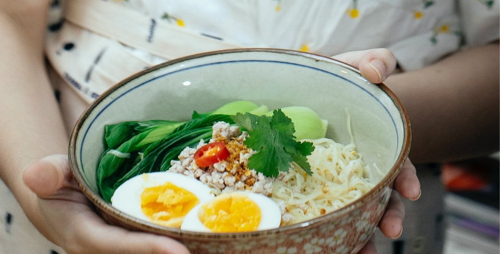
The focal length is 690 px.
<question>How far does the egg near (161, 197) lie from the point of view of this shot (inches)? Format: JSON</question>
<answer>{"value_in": 14.3}</answer>
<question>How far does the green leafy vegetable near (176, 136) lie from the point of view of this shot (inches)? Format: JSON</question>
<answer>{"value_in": 16.3}</answer>
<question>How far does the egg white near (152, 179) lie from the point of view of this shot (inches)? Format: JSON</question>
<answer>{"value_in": 14.8}</answer>
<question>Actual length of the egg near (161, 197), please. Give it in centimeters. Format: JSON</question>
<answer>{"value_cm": 5.4}</answer>
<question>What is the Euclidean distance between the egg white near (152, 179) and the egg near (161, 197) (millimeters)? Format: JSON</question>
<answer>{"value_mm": 16}</answer>
